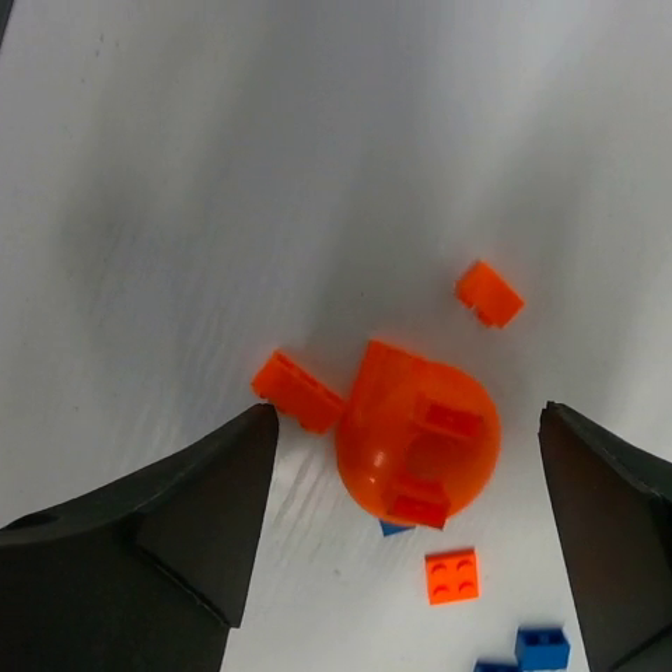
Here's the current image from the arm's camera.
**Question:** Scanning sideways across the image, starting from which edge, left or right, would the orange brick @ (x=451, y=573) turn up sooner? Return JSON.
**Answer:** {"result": "right"}

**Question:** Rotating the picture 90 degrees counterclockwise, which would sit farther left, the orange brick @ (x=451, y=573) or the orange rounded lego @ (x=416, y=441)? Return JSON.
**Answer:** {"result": "the orange rounded lego"}

